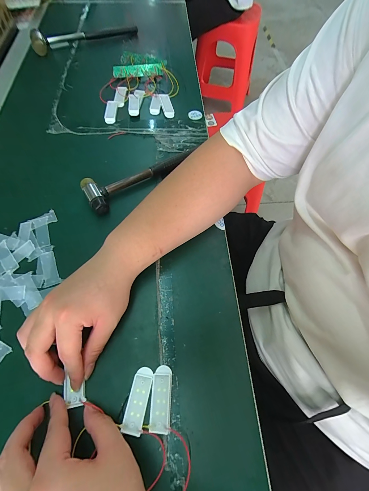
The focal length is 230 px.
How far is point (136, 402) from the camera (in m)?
0.24
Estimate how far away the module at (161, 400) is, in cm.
24.1
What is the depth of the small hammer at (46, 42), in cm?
56.3
